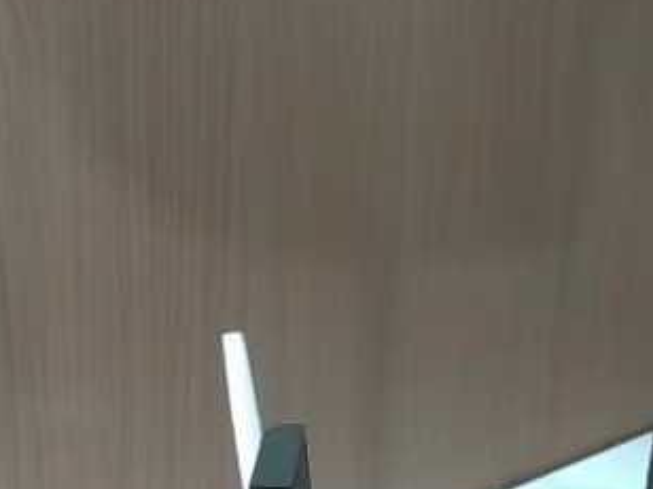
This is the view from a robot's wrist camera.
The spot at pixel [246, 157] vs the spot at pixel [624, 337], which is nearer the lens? The spot at pixel [246, 157]
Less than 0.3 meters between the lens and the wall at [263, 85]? No
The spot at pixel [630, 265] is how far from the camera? 0.653 meters
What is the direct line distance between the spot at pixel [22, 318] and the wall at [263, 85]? 0.155 meters
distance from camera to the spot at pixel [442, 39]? 0.490 meters
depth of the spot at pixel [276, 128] 0.433 meters
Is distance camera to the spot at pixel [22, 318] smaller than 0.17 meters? No
